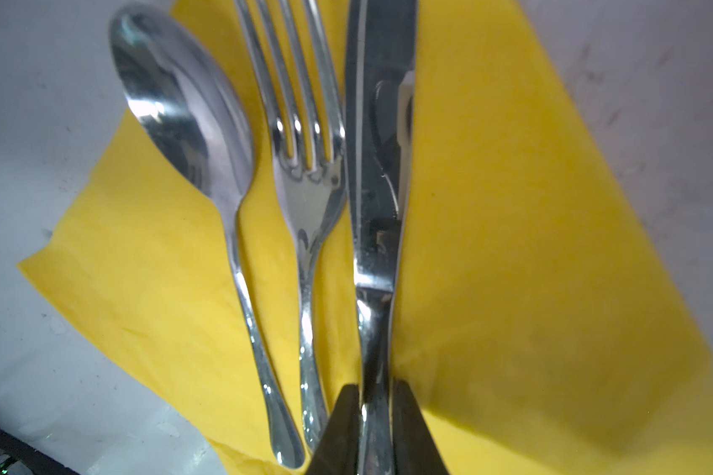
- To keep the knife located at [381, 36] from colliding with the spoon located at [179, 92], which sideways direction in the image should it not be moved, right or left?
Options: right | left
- left
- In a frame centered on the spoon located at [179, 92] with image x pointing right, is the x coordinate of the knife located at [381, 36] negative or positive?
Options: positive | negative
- positive
